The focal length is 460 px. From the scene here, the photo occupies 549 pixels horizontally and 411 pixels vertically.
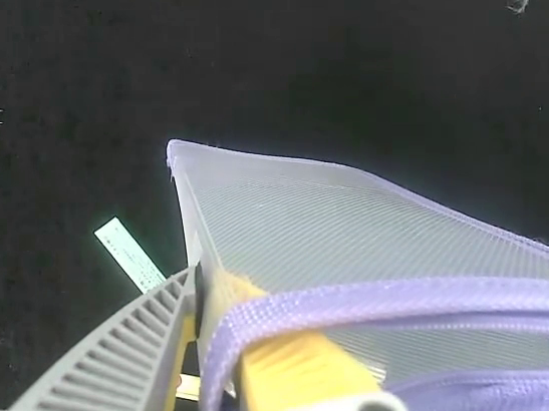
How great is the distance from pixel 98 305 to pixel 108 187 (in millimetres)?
75

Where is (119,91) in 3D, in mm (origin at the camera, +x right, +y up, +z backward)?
(-103, 76, -299)

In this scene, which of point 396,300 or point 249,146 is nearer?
point 396,300

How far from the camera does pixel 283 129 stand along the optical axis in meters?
0.324

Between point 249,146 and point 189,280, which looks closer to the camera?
point 189,280

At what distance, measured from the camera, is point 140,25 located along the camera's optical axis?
0.305 m

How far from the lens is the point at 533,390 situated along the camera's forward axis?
13.8 centimetres

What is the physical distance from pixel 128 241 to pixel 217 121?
100 millimetres

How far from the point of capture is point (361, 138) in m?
0.336

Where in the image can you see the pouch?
(365, 234)

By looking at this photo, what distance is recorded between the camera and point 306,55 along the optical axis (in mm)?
330

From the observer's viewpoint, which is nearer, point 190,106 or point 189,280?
point 189,280

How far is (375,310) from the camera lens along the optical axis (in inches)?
4.34

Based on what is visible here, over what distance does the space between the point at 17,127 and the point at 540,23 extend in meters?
0.402

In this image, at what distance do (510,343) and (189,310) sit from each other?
0.327 feet

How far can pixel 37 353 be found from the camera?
0.276 meters

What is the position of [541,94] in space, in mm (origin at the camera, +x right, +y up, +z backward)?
(212, 88, -372)

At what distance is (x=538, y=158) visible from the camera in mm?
367
